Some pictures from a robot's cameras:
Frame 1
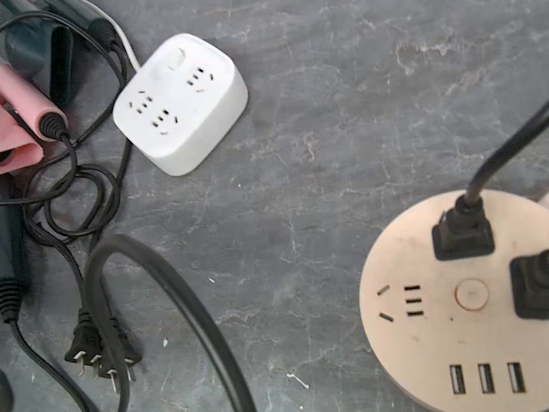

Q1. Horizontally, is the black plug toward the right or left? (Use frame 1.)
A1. right

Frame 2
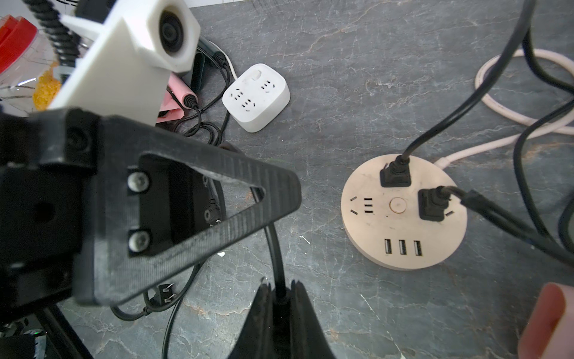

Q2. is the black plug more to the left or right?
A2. right

